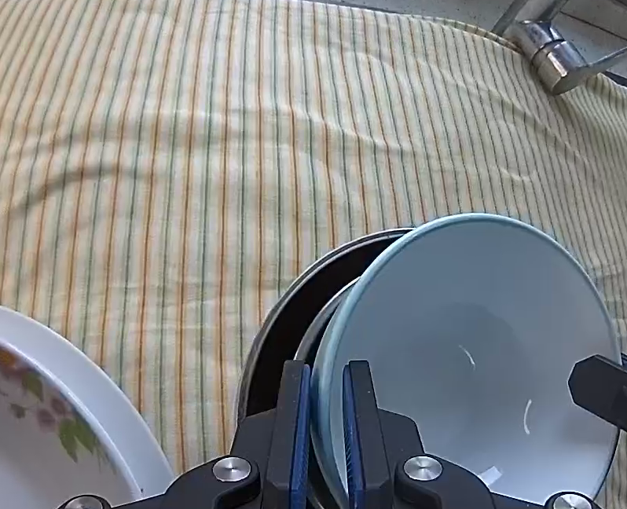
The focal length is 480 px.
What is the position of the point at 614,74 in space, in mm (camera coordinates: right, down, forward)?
(359, -216, 470)

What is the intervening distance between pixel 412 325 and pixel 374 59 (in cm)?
23.4

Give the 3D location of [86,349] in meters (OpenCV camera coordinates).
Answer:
(-0.103, 0.043, 0.199)

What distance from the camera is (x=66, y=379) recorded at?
0.15 m

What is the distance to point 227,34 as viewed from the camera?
11.34 inches

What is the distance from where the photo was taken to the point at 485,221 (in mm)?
139

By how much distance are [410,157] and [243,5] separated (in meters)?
0.16

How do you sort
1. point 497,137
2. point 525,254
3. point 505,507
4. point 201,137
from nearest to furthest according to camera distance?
point 505,507
point 525,254
point 201,137
point 497,137

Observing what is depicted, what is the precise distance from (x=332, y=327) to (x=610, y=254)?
28.8 cm

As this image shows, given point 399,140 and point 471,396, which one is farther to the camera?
point 399,140

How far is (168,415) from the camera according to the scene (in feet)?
0.66

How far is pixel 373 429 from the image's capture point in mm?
90

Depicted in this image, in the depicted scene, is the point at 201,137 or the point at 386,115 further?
the point at 386,115

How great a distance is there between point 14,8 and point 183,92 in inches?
6.00

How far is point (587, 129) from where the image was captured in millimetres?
352

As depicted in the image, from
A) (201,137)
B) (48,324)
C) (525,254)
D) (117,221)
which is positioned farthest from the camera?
(201,137)

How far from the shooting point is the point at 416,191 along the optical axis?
10.86 inches

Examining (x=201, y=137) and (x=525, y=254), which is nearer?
(x=525, y=254)

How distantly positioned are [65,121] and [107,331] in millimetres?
117

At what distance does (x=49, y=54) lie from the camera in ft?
0.81

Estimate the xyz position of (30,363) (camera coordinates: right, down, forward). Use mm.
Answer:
(-97, 37, 143)

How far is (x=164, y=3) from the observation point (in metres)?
0.29

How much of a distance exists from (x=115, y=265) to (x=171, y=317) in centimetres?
3.7
